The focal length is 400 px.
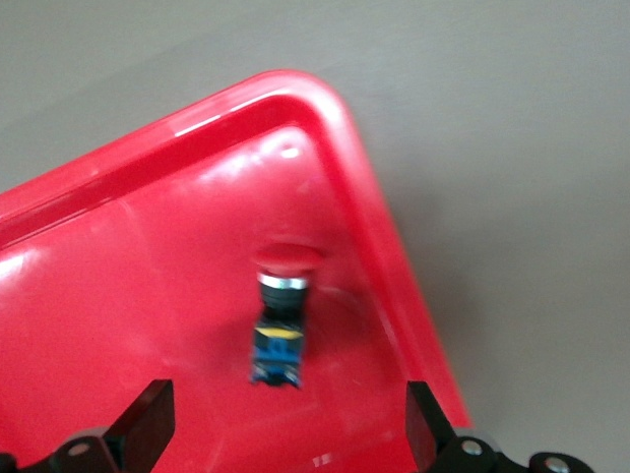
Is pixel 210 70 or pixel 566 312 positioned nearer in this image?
pixel 210 70

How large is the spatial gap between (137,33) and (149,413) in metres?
0.207

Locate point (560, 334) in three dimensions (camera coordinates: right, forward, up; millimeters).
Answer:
(160, 254, -64)

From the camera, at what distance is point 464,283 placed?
25.0cm

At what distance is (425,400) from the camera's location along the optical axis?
5.19 inches

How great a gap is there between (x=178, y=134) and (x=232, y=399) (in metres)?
0.176

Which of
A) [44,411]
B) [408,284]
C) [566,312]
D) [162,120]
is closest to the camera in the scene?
[162,120]

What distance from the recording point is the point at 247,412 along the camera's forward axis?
269 mm

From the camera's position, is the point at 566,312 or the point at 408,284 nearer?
the point at 408,284

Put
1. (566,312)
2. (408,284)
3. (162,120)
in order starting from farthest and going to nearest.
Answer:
(566,312), (408,284), (162,120)

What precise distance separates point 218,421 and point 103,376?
0.278 ft

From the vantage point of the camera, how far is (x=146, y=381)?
10.47 inches

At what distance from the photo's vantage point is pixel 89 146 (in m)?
0.240

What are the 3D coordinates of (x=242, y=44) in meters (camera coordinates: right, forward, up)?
(-0.042, 0.227, 0.111)

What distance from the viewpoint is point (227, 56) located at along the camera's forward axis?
0.749 feet

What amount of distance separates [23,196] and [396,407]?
25.8cm

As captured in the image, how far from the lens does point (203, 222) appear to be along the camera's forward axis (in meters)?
0.245

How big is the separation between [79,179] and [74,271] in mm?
75

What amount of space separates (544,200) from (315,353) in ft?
0.566

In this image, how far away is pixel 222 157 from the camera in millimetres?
237

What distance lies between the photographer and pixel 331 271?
249 mm

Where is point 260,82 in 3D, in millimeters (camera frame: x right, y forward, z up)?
(-27, 195, 76)

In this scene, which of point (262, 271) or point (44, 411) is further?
point (44, 411)
